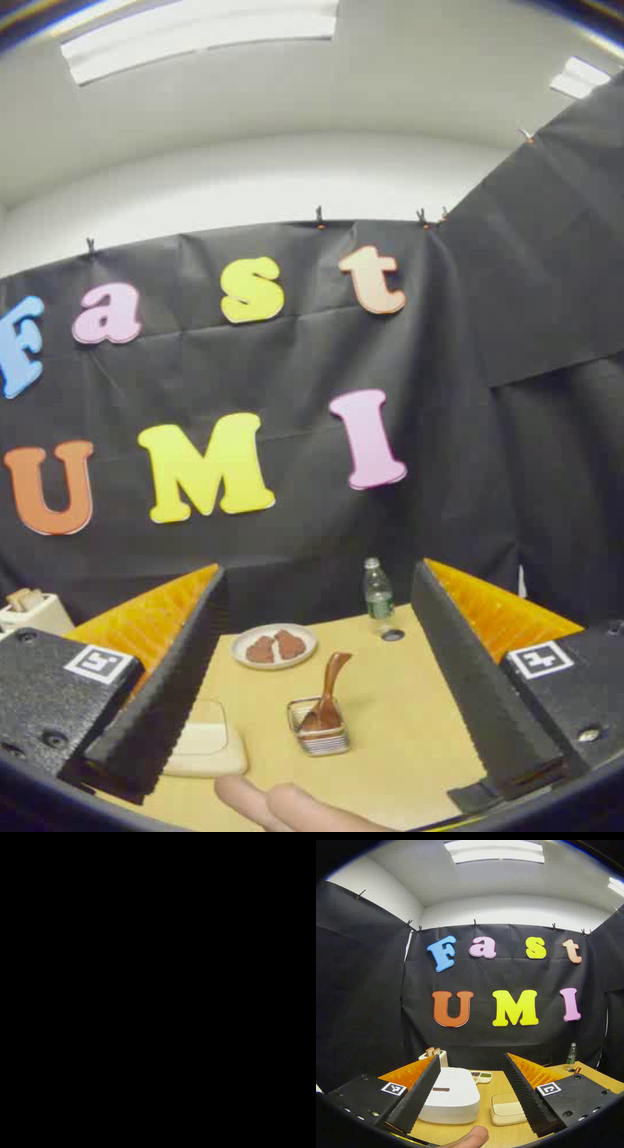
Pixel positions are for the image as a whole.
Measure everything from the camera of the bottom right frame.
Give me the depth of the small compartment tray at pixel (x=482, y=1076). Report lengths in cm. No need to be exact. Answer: approx. 69 cm
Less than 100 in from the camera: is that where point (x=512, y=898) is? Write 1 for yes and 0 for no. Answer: 1
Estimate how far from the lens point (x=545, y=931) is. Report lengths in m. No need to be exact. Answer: approx. 1.03 m
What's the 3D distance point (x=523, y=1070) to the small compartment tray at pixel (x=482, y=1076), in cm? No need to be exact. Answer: approx. 76 cm
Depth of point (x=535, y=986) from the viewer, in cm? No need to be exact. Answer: approx. 96 cm
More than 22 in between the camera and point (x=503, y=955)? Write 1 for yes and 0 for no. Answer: 1
